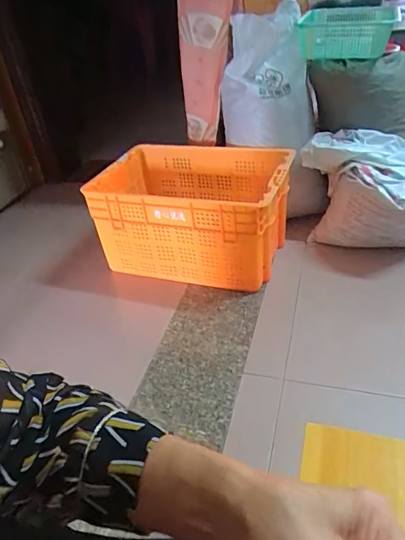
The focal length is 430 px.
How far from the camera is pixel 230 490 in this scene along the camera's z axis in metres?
0.242

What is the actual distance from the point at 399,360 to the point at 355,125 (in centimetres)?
92.5

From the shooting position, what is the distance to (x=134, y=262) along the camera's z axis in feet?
4.591

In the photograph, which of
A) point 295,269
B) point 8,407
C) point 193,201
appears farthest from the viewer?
point 295,269

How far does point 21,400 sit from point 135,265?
111.1 centimetres

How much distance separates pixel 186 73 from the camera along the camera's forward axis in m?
1.445

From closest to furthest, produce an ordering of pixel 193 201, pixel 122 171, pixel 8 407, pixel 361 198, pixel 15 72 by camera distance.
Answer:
pixel 8 407
pixel 193 201
pixel 361 198
pixel 122 171
pixel 15 72

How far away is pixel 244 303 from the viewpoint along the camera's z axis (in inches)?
51.02

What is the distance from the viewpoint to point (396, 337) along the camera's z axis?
165.5cm

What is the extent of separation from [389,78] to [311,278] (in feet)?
2.365

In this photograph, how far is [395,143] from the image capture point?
1415mm

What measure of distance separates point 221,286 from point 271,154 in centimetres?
46.3

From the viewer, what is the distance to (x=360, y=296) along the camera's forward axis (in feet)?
5.125

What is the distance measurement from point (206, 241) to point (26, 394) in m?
0.956

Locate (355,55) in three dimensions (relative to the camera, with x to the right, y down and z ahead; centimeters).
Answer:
(45.4, -63.8, 127.4)

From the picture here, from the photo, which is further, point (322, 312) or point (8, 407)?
point (322, 312)

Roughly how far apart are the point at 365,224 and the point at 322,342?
2.043ft

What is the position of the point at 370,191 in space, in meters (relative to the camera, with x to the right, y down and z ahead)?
(0.494, -0.231, 1.265)

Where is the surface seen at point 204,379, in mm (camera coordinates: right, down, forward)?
(5, 275, 1072)

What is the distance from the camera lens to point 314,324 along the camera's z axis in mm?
1788

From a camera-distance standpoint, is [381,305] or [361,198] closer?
[361,198]

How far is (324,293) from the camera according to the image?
1.655 metres
